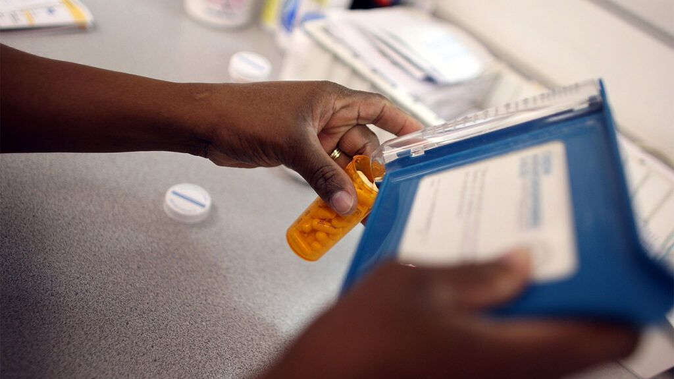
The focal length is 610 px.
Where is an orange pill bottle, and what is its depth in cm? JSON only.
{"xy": [326, 219], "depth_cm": 40.0}
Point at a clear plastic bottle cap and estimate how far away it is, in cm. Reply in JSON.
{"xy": [187, 203], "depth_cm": 47.3}
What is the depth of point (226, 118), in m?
0.410
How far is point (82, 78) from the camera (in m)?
0.394
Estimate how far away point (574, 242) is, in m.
0.239
